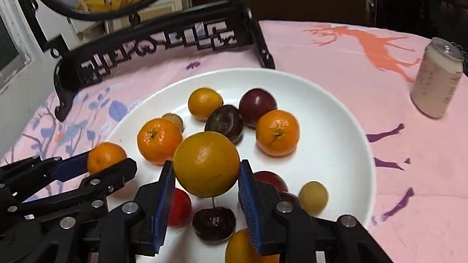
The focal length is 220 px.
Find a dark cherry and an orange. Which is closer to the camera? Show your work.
Dark cherry: at (214, 224), depth ≈ 13.7 cm
Orange: at (277, 127), depth ≈ 17.4 cm
Comparison: 13.7 < 17.4
Answer: dark cherry
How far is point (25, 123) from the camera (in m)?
0.920
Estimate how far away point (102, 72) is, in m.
0.381
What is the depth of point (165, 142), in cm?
19.6
